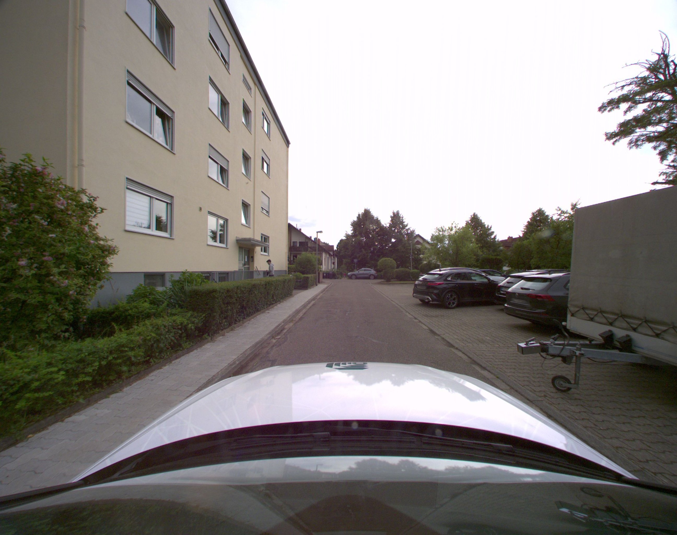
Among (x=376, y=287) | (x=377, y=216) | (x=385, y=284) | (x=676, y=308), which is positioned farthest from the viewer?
(x=377, y=216)

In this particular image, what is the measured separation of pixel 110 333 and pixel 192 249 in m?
4.81

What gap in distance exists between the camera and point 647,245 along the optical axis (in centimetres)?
303

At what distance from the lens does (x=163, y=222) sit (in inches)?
326

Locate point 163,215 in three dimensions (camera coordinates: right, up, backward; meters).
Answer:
(-5.85, 1.63, -8.26)

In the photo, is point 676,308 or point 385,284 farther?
point 385,284

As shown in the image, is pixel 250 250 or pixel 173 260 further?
pixel 250 250

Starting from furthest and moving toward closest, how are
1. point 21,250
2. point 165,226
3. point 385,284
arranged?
point 385,284 > point 165,226 > point 21,250

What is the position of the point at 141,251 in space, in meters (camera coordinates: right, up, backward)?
(-5.53, 0.40, -6.96)

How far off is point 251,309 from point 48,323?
3954 mm

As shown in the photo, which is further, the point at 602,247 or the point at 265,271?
the point at 265,271

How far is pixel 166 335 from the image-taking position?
3934 millimetres

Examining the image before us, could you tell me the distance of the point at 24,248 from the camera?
3.40 metres

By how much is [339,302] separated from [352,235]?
102 ft

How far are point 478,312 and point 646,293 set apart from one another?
20.1ft

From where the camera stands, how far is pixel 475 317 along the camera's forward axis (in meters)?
7.92

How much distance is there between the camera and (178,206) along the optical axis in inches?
337

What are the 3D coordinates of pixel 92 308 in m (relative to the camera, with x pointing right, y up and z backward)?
(-4.21, -0.71, -4.26)

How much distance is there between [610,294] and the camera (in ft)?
11.3

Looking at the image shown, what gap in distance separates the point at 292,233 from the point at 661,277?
53.8 metres

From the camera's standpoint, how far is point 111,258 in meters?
4.01

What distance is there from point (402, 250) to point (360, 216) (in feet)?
29.1

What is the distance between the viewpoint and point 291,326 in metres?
6.99
